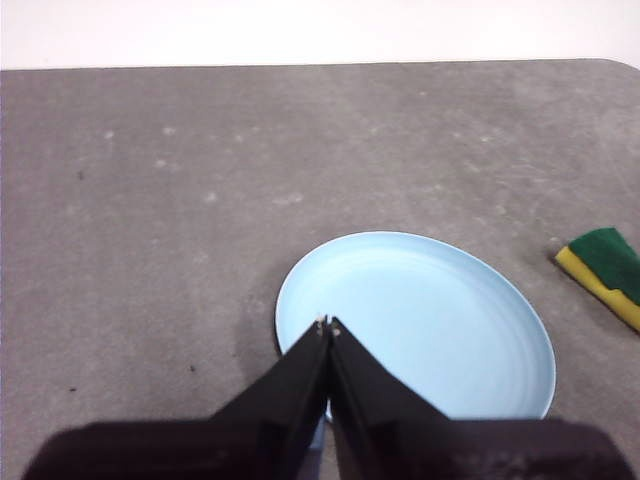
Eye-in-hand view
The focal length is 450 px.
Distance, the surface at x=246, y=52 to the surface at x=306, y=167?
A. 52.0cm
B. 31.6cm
B
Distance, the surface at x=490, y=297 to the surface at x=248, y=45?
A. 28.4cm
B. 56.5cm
B
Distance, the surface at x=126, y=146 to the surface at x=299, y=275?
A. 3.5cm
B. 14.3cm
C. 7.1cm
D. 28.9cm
D
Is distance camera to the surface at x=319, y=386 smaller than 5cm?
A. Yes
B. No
B
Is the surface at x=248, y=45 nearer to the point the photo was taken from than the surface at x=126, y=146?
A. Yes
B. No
B
